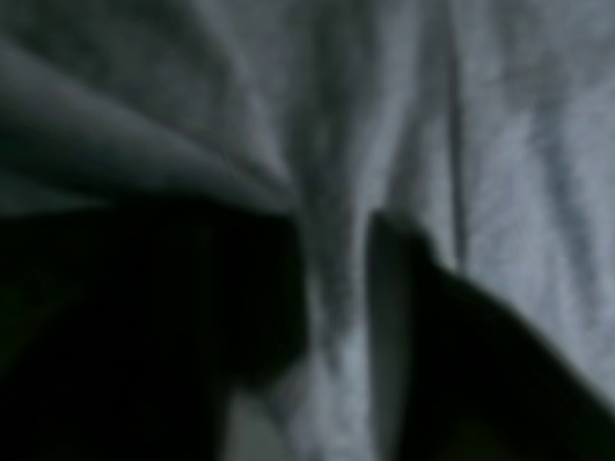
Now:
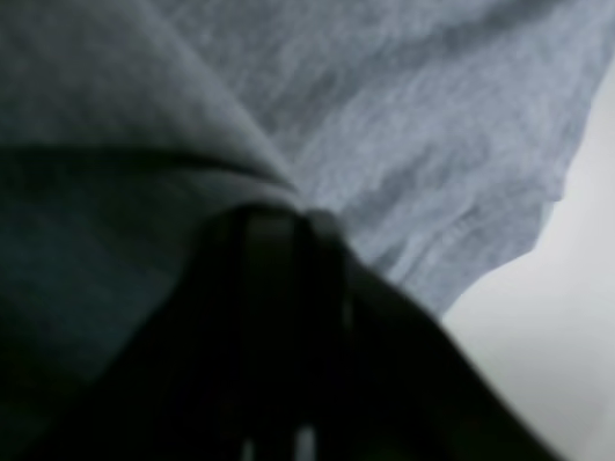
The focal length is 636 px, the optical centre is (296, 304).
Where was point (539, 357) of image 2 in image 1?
out of view
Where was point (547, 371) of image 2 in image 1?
out of view
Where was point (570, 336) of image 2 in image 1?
out of view
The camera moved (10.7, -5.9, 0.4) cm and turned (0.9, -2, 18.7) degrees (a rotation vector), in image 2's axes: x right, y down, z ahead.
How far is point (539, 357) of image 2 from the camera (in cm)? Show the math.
In image 1: out of view, so can't triangulate
Depth ≈ 29.9 cm
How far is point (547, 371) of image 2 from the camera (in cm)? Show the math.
In image 1: out of view, so can't triangulate
Depth ≈ 30.6 cm
